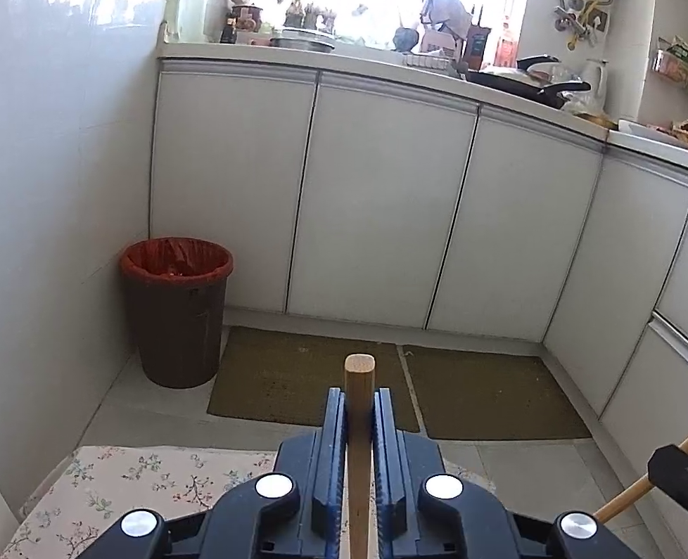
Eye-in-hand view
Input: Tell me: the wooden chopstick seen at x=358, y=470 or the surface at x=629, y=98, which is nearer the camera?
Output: wooden chopstick seen at x=358, y=470
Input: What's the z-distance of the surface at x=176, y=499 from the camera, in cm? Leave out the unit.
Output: 41.5
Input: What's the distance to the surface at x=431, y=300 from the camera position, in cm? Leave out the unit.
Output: 120.1
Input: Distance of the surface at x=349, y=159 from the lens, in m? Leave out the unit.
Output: 1.025
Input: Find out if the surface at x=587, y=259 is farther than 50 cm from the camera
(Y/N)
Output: Y.
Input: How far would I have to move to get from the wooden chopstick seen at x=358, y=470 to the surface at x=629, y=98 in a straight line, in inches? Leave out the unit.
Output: 65.6
